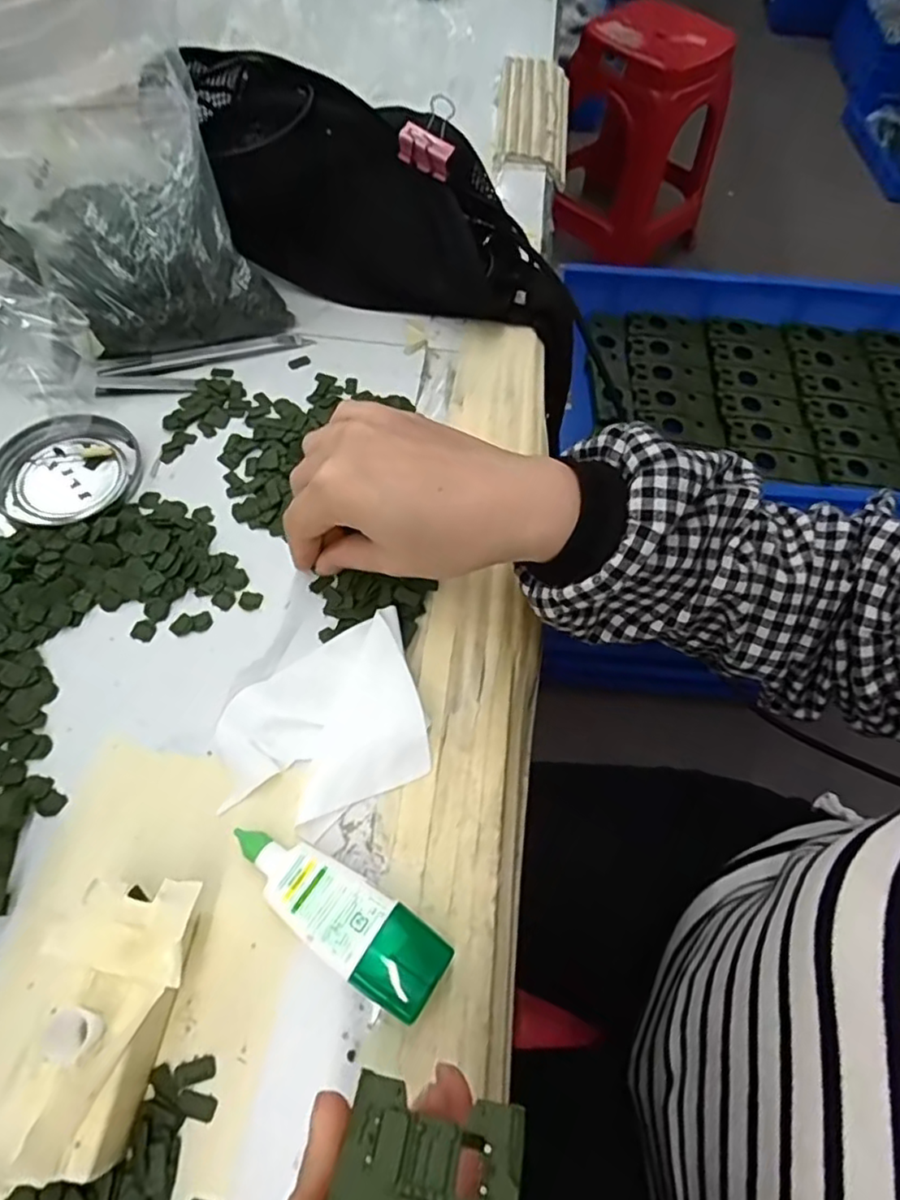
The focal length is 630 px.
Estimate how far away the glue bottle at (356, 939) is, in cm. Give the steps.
Edges: (234, 831), (433, 990)
Actual size ≈ 10.2 cm
Size in the image = √((433 − 234)² + (990 − 831)²) = 255 px
Distance from the camera = focal length × actual size / size in the image = 630 × 10.2 / 255 = 25.2 cm
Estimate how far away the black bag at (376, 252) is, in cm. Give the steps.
Edges: (183, 59), (575, 306)
Actual size ≈ 31.1 cm
Size in the image = √((575 − 183)² + (306 − 59)²) = 463 px
Distance from the camera = focal length × actual size / size in the image = 630 × 31.1 / 463 = 42.3 cm
